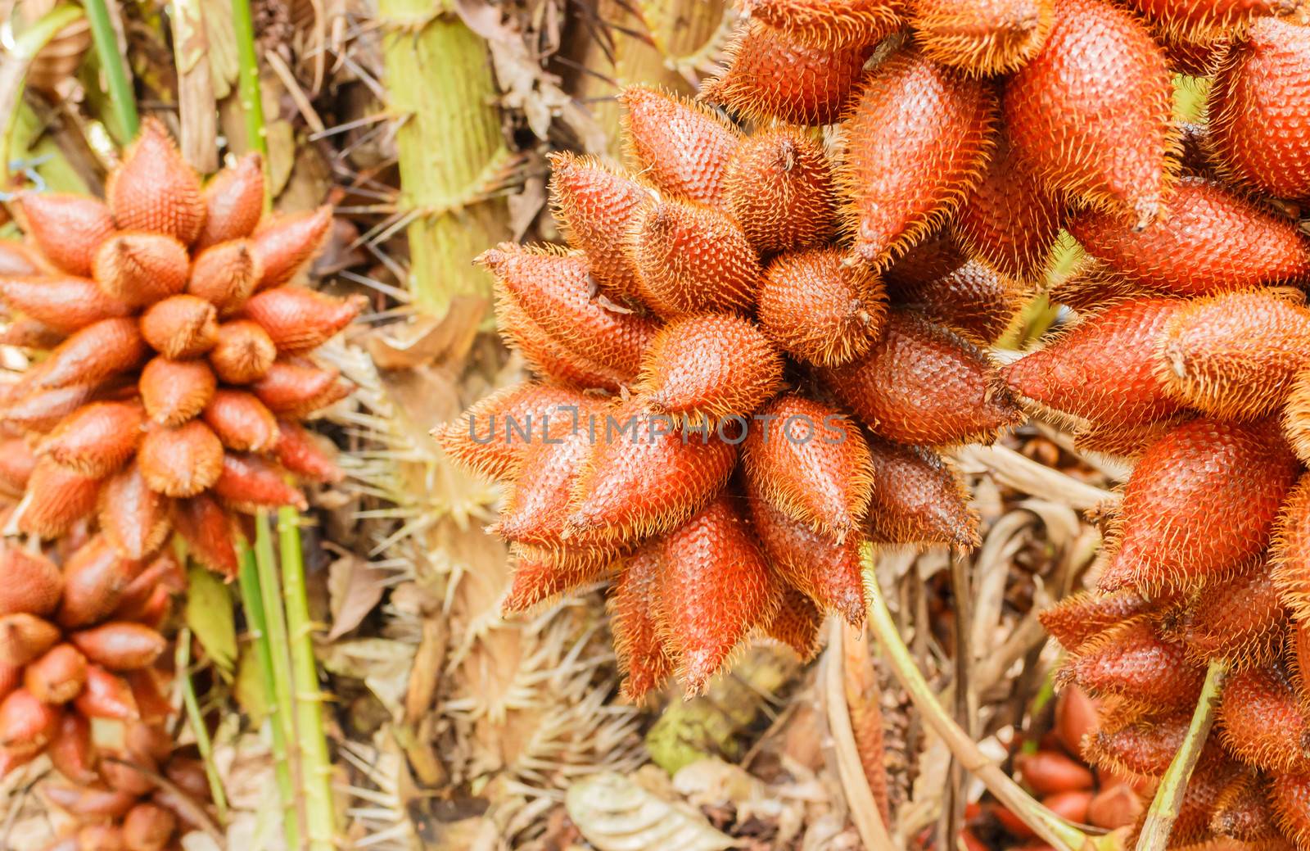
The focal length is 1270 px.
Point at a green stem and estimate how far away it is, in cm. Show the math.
Location: (307, 689)
Opposite edges: (286, 508), (325, 848)
Span in pixels = sqrt((325 - 286)^2 + (848 - 508)^2) = 342 px
Physical span ≈ 18.8 cm
Depth = focal length * physical span / span in pixels = 1270 * 18.8 / 342 = 69.8 cm
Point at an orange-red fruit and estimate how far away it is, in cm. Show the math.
Location: (912, 151)
Opposite edges: (870, 264), (943, 67)
Span in pixels = sqrt((943 - 870)^2 + (264 - 67)^2) = 210 px
Physical span ≈ 5.7 cm
Depth = focal length * physical span / span in pixels = 1270 * 5.7 / 210 = 34.5 cm
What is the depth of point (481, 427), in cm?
42.3
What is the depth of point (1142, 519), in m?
0.347
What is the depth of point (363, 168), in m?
0.712
